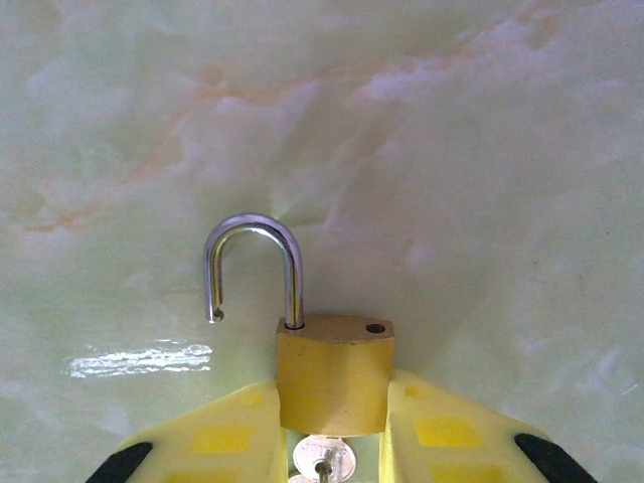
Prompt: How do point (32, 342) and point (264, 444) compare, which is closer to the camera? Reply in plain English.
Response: From the camera's viewpoint, the closer of point (32, 342) and point (264, 444) is point (264, 444).

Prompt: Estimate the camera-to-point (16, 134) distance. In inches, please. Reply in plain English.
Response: Point (16, 134) appears at a camera distance of 3.1 inches.

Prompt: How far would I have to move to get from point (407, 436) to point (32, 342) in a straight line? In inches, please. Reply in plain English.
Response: The vector from point (407, 436) to point (32, 342) has a length of 3.3 inches.

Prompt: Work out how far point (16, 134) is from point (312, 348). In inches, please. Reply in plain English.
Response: The segment joining point (16, 134) and point (312, 348) has a length of 2.9 inches.

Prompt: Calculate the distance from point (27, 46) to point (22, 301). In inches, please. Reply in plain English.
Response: The real-world distance between point (27, 46) and point (22, 301) is approximately 2.1 inches.

